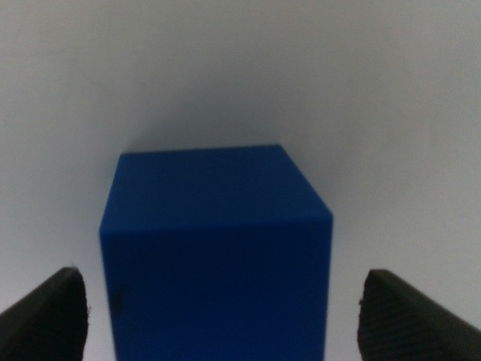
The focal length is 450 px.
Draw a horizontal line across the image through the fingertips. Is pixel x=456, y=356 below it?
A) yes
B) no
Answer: A) yes
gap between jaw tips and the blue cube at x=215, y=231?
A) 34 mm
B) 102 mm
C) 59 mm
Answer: A) 34 mm
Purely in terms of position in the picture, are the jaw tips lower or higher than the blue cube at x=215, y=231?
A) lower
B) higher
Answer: A) lower
